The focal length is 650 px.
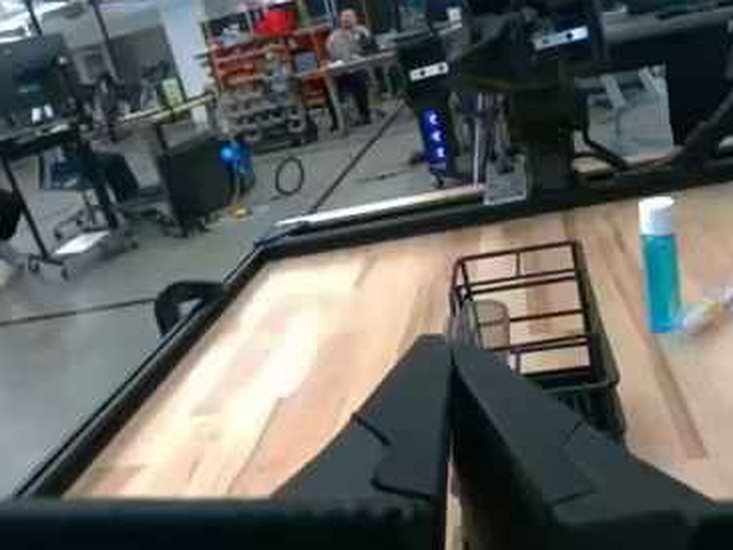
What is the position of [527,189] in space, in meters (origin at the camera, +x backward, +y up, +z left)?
(-0.706, 0.094, -0.177)

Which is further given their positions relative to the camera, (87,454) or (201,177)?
(201,177)

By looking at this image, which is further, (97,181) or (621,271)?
(97,181)

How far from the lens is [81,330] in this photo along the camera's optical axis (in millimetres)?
2724

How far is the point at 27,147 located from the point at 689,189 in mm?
3527

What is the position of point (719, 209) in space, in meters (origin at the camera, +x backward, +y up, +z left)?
(-0.576, 0.059, -0.321)

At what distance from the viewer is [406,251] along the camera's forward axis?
0.673m

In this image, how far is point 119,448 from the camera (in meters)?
0.465

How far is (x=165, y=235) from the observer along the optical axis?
3693 mm

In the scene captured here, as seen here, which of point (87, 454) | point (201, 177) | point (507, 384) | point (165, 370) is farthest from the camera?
point (201, 177)

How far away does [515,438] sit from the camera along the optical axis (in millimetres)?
71

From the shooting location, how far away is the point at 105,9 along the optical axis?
4519mm

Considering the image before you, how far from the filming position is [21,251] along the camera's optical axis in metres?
3.780

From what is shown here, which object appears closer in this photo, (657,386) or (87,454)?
(657,386)

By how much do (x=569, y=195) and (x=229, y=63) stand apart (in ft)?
13.993

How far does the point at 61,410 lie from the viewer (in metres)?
2.142

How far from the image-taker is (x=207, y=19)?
4.539 m

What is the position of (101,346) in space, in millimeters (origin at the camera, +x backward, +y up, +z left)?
(-2522, -271, 1011)

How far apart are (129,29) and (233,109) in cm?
92.1

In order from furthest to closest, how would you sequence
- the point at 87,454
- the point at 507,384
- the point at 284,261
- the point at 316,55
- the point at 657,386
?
the point at 316,55 → the point at 284,261 → the point at 87,454 → the point at 657,386 → the point at 507,384

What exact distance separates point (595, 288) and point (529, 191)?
0.219m

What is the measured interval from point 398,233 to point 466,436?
2.097 feet

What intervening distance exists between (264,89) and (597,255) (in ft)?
14.296
